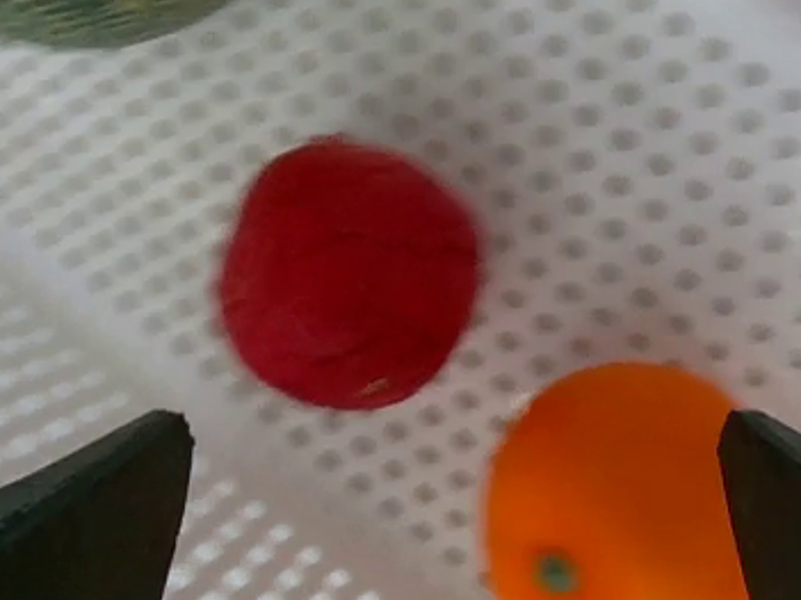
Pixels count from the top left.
(1) Which of the red ball at (352, 265) or the orange ball at (610, 544) could be slid left, as the camera sees it, without getting any closer to the other?
Solution: The red ball
(2) The orange ball at (610, 544) would fall on which page of a book spread, left or right, if the image is printed as-is?
Solution: Right
(3) After a quarter turn clockwise of the image, which of the orange ball at (610, 544) or the red ball at (352, 265) lies closer to the right edge?
Solution: The red ball
